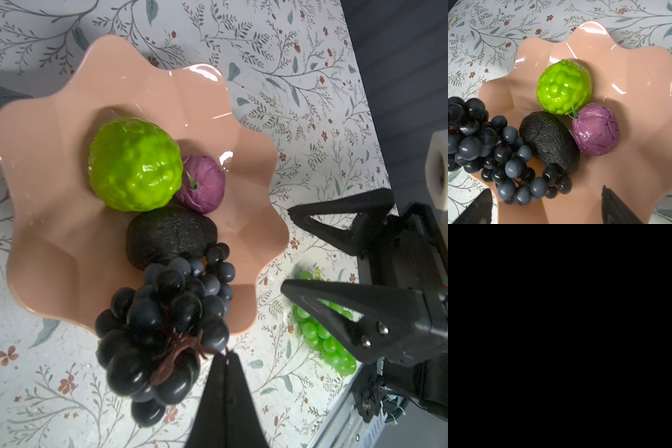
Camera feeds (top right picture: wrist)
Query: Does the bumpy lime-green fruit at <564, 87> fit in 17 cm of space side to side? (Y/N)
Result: Y
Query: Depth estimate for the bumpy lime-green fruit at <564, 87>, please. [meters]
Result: 0.173 m
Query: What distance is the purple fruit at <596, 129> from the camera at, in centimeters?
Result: 16.1 cm
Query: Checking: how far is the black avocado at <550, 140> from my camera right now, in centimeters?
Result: 17.5 cm
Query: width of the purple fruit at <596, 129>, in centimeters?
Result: 4.8 cm
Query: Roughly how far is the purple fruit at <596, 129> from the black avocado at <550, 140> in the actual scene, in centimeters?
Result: 5.2 cm
